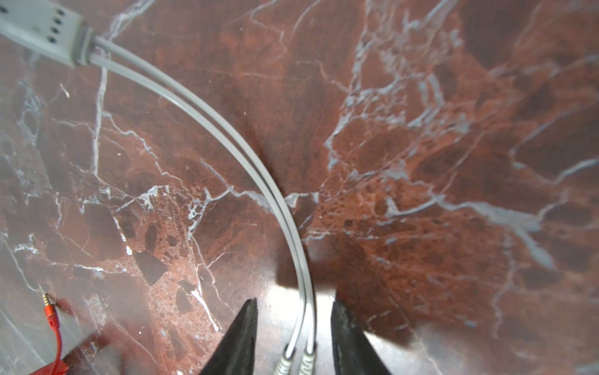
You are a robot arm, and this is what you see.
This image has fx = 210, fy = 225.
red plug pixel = column 50, row 312
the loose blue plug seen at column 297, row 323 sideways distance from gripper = No loose blue plug visible.
